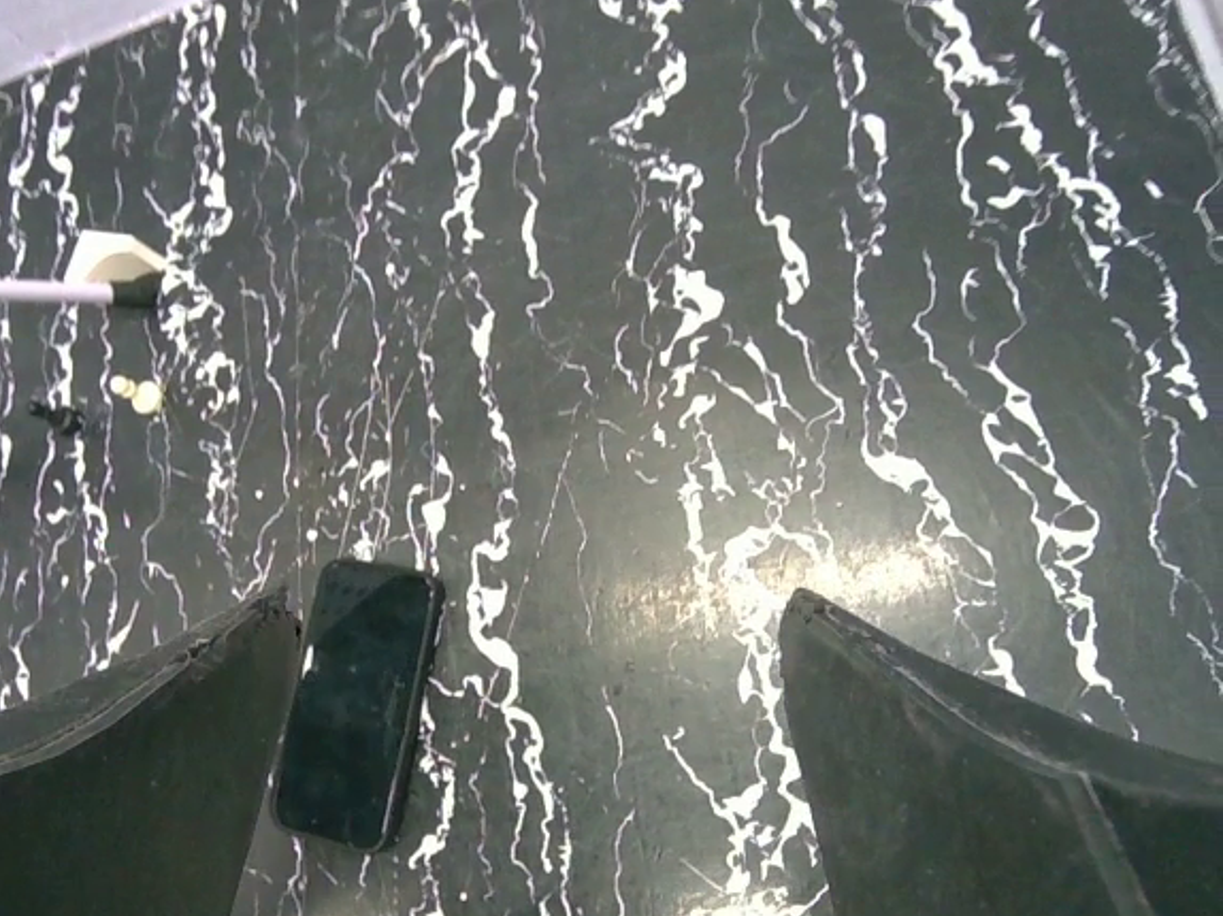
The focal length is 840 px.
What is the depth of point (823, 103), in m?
0.461
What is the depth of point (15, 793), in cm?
7.1
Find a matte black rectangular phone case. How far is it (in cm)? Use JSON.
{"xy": [350, 582], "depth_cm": 47.4}
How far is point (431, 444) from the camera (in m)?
0.486
